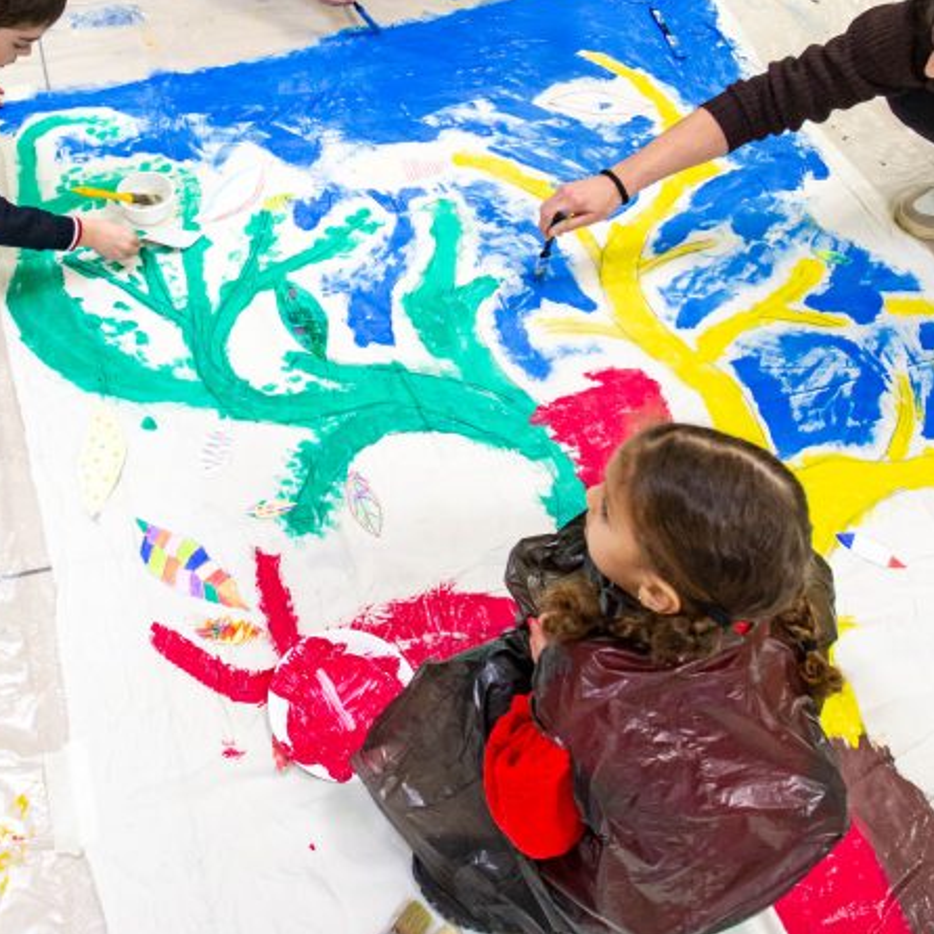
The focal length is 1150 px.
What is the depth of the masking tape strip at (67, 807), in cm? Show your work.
Edges: (62, 746), (73, 854)
Physical span ≈ 12.1 cm
Span in the image = √((73 − 62)² + (854 − 746)²) = 109 px
Depth = focal length × physical span ÷ span in the image = 1150 × 12.1 ÷ 109 = 127.7 cm
